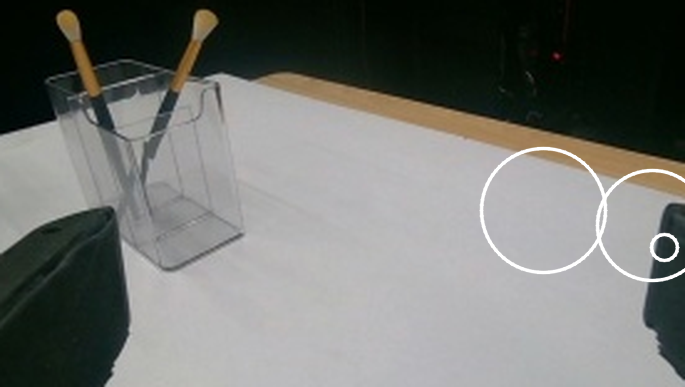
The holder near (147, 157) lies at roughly 29.2 centimeters from the camera.
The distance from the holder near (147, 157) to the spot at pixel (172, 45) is 106.2 centimeters.
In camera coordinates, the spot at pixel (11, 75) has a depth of 102.3 centimeters.
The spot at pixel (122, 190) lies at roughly 31.9 centimeters from the camera.
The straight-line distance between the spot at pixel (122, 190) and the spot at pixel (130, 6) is 99.2 centimeters.
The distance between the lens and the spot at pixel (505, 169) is 41.3 centimeters.
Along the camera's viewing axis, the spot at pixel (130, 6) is 116.1 centimeters out.
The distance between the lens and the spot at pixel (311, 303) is 28.9 centimeters.
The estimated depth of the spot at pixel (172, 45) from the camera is 125.8 centimeters.
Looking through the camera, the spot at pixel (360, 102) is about 64.4 centimeters away.
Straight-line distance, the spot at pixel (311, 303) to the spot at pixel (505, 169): 20.3 centimeters.
